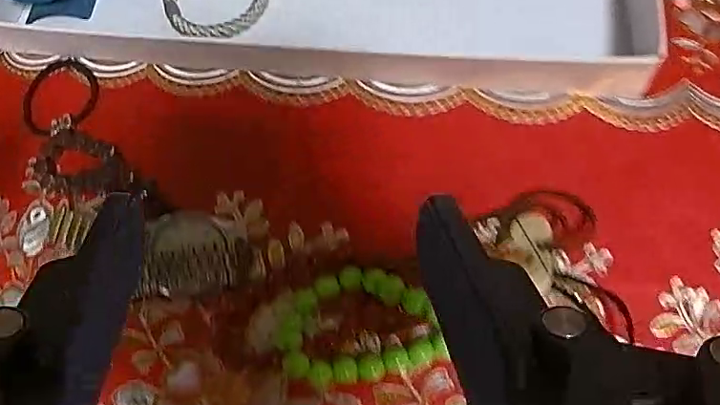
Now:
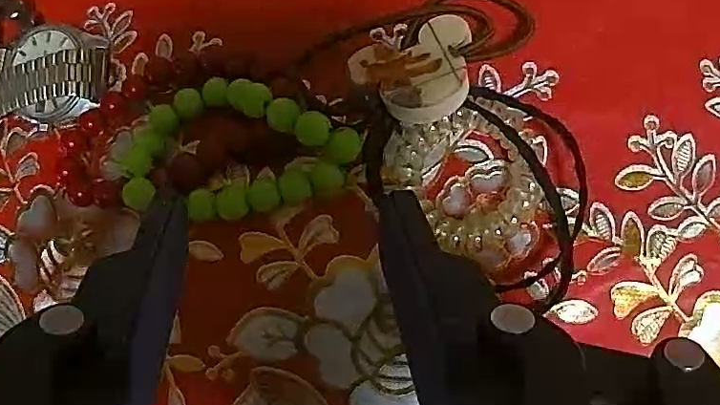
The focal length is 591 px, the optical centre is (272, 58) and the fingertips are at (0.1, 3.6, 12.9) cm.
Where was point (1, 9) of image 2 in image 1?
[124, 186]
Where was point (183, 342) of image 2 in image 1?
out of view
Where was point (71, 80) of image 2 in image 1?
[220, 268]
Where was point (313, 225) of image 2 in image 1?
[432, 376]
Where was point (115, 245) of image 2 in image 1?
[265, 401]
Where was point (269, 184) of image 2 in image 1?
[399, 350]
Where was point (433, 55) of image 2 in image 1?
[525, 250]
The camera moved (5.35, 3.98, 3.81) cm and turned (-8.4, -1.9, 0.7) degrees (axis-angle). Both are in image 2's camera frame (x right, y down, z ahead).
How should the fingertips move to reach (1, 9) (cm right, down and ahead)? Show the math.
Match in image 1: (124, 186)
Lens distortion: too large to triangulate
Depth by eye ≈ 22.2 cm
Right of the camera ≈ -11.0 cm
Down from the camera ≈ -2.0 cm
Offset = (right, down, depth) - fingertips = (-11.0, -2.0, 22.2) - (0.1, 3.6, 12.9) = (-11.1, -5.6, 9.3) cm
Would the fingertips close on that exact spot? no
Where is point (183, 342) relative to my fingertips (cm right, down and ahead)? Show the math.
Match in image 1: out of view, so can't triangulate
Depth by eye ≈ 15.3 cm
Right of the camera ≈ -2.5 cm
Down from the camera ≈ 8.1 cm
Offset = (right, down, depth) - fingertips = (-2.5, 8.1, 15.3) - (0.1, 3.6, 12.9) = (-2.6, 4.5, 2.4) cm
Would the fingertips close on that exact spot? no
